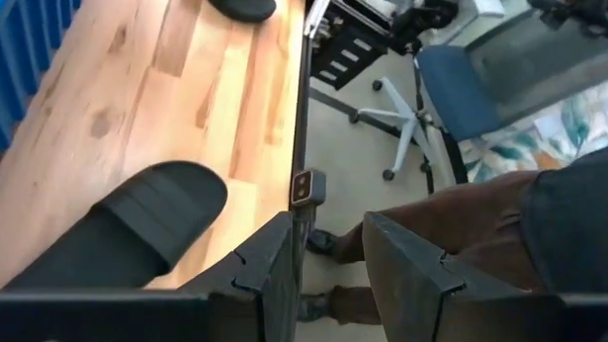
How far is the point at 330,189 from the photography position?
160.0 centimetres

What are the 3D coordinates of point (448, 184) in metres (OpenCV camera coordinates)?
(0.974, 0.090, 2.153)

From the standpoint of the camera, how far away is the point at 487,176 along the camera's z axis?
201.6 cm

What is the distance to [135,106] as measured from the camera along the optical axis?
15.15 inches

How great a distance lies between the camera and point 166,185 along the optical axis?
0.33 m

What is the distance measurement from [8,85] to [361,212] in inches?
60.66

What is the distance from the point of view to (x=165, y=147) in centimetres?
38.8

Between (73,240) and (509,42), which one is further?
(509,42)

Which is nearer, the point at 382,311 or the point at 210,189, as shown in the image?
the point at 382,311

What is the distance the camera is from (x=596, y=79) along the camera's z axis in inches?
59.57

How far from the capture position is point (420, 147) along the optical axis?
2085mm

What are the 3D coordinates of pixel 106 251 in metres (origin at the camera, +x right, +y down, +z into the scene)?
(-0.183, 0.075, 0.294)

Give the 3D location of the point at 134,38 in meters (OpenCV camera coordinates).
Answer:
(-0.219, -0.172, 0.412)

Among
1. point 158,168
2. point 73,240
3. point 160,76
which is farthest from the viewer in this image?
point 160,76

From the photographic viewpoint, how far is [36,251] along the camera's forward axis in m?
0.29

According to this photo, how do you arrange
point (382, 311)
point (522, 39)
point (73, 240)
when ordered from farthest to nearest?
point (522, 39) > point (73, 240) > point (382, 311)

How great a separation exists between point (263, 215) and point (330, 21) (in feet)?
1.56

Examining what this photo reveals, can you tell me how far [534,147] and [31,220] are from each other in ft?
7.19

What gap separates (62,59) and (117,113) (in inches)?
3.13

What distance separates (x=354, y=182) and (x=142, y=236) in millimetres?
1480

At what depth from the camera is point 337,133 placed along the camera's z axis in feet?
5.74

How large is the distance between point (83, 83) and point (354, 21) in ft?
1.75

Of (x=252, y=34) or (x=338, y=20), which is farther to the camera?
(x=338, y=20)
